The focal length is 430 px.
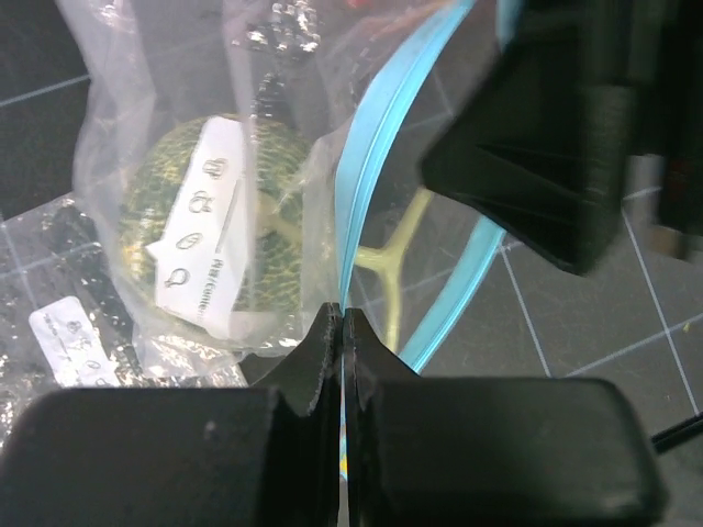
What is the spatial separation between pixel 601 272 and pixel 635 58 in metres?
0.29

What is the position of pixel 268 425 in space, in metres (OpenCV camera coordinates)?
(-0.007, 0.012, 0.033)

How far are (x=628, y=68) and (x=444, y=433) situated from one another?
0.09 metres

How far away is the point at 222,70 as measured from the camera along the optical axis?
29.8cm

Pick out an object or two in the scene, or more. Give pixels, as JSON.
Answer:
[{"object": "dull green round melon", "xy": [148, 219]}, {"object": "white label", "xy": [215, 231]}, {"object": "zipper", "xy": [368, 176]}, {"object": "clear soft plastic zip-top bag", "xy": [131, 78]}]

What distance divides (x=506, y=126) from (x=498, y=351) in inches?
8.97

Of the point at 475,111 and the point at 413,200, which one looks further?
the point at 413,200

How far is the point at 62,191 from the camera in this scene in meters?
0.29

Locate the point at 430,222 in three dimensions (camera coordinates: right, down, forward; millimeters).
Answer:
(56, -32, 315)

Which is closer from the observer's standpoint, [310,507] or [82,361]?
[310,507]

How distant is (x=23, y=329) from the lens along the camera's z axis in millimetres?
282

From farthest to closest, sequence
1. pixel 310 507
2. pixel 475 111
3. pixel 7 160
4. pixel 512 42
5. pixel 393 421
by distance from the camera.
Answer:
1. pixel 7 160
2. pixel 475 111
3. pixel 512 42
4. pixel 310 507
5. pixel 393 421

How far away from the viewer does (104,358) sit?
0.29 meters

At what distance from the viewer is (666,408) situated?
333 mm

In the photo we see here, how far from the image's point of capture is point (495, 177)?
0.14 metres

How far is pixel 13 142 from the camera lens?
0.933 feet

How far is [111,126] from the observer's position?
28.6 cm

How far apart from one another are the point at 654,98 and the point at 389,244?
0.22 m
